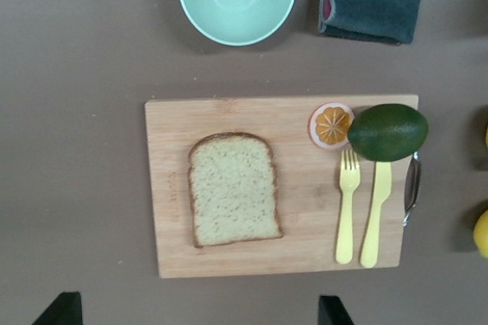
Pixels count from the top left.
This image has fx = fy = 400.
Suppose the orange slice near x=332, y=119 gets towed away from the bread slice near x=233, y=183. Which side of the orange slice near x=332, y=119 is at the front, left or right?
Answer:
right
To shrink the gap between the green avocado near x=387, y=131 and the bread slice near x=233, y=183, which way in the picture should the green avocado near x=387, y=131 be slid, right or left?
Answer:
left
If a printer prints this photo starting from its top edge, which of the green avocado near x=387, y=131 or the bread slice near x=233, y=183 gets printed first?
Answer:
the green avocado
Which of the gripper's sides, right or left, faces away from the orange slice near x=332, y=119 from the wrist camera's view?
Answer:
left
